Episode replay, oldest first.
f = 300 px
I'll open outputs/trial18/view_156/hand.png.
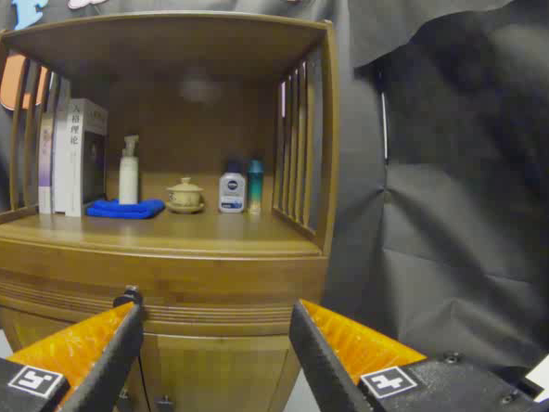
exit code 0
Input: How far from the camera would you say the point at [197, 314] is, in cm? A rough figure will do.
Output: 38 cm
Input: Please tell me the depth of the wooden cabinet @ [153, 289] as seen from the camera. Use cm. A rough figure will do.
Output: 37 cm
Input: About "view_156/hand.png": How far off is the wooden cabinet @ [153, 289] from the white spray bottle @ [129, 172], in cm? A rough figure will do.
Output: 37 cm
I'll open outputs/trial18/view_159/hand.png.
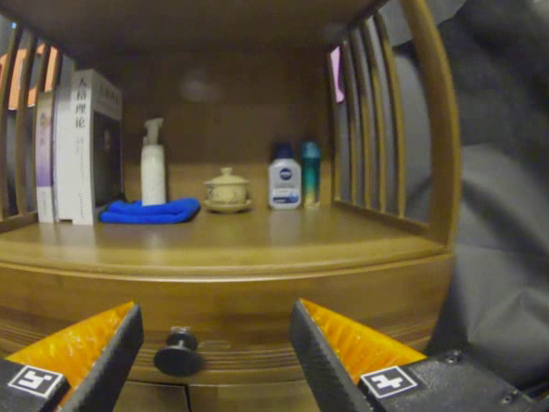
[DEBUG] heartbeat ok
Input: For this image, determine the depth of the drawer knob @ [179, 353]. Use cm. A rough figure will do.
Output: 20 cm
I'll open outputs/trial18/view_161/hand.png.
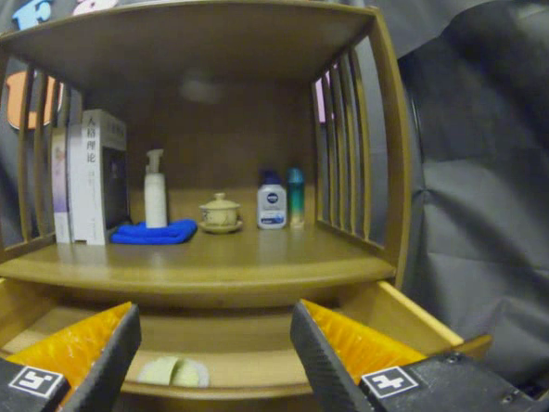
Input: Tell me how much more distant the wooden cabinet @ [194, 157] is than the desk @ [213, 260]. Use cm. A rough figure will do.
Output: 22 cm
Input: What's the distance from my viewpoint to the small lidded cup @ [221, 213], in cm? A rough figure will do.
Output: 58 cm
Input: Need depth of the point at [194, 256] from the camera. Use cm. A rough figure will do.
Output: 42 cm
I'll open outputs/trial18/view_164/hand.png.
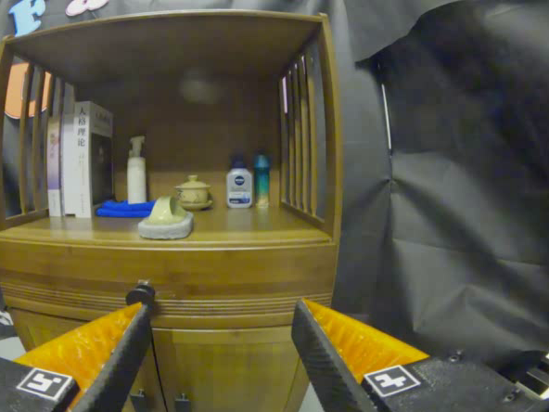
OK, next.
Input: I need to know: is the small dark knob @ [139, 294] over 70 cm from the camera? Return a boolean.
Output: false
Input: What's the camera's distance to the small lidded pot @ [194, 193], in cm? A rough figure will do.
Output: 65 cm
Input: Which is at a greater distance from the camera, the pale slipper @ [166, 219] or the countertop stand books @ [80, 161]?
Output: the countertop stand books
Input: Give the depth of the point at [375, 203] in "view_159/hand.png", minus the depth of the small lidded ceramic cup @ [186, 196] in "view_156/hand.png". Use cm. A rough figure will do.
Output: -18 cm
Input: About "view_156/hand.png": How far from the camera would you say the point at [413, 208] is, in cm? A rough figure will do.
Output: 91 cm
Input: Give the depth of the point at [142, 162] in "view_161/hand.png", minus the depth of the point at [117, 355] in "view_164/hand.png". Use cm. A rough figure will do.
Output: 52 cm
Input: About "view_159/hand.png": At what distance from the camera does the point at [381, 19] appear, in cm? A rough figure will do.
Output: 34 cm
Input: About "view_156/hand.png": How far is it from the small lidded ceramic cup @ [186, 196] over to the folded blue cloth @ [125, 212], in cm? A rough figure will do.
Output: 14 cm
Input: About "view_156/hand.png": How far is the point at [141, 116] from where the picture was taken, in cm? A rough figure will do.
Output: 65 cm
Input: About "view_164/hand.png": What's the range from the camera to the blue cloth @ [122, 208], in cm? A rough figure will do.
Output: 56 cm
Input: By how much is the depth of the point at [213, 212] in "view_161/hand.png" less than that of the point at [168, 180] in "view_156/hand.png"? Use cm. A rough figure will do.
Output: 11 cm
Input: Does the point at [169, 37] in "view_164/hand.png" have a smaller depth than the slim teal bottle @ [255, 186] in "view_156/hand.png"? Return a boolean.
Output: true
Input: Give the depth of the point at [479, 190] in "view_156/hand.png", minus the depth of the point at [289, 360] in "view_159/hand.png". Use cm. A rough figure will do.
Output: 44 cm
